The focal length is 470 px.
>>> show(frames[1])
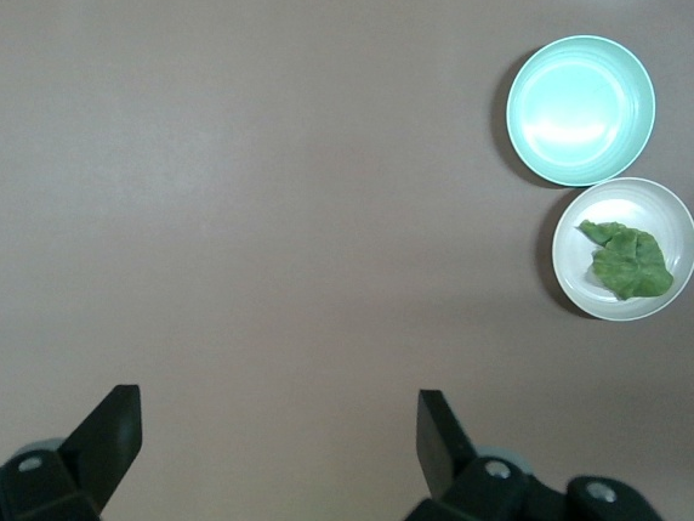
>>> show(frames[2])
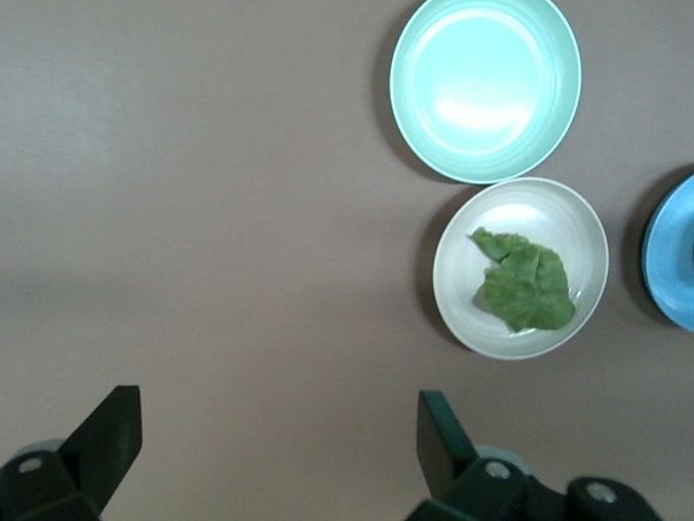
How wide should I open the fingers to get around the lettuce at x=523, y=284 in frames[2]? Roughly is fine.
I'd estimate 9 cm.
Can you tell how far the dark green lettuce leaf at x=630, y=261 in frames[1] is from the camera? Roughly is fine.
Close to 64 cm.
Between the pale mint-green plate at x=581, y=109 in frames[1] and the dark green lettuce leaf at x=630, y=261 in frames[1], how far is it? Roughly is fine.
I'd say 22 cm.
